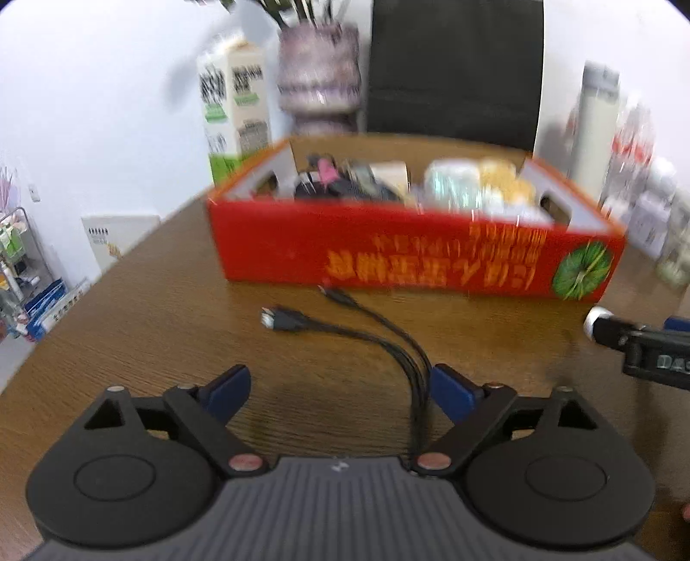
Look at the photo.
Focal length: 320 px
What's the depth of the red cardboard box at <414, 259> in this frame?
212 mm

